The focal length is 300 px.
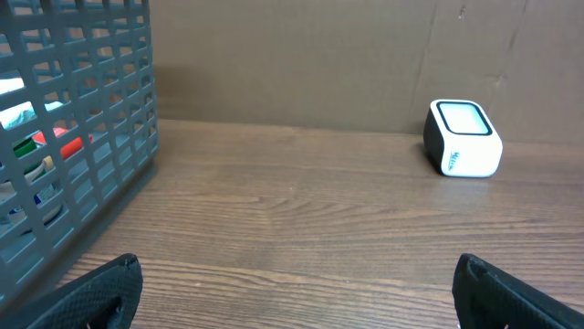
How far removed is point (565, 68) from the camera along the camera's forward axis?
519mm

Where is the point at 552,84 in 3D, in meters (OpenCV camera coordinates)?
(0.472, -0.148, 0.534)

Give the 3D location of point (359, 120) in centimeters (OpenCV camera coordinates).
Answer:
(13.5, -9.3, 61.0)

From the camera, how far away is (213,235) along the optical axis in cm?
34.4

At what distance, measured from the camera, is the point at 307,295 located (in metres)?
0.279

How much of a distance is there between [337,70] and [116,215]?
0.437 metres

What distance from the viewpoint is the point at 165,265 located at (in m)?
0.305

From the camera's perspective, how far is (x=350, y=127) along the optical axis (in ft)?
2.033

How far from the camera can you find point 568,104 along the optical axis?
54.8 centimetres

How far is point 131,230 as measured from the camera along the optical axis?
34.6 centimetres

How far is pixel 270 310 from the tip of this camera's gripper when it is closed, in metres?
0.196

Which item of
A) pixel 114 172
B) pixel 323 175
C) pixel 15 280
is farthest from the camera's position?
pixel 323 175

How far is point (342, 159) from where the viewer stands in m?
0.507

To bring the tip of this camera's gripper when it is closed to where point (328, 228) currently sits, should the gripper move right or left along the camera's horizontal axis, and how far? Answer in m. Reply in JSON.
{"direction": "right", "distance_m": 0.043}

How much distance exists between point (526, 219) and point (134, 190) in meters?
0.520

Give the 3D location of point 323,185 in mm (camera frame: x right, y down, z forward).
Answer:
(44, 29, 439)

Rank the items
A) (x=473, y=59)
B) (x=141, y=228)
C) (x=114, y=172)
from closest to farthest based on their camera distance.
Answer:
(x=114, y=172), (x=141, y=228), (x=473, y=59)

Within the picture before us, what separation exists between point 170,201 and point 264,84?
0.309m

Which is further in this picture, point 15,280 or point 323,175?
point 323,175

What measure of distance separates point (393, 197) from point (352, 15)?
1.070 ft

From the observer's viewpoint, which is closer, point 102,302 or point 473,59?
point 102,302

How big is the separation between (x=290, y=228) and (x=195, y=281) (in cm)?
12.2

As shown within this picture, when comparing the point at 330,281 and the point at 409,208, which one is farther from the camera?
the point at 409,208

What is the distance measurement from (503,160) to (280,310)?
0.482m

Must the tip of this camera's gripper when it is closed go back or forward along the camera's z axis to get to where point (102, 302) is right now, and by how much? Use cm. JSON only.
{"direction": "back", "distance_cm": 1.9}

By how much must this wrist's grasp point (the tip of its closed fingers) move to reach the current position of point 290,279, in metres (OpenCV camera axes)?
(-0.002, 0.079, 0.199)

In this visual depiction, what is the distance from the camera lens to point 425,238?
34.9cm
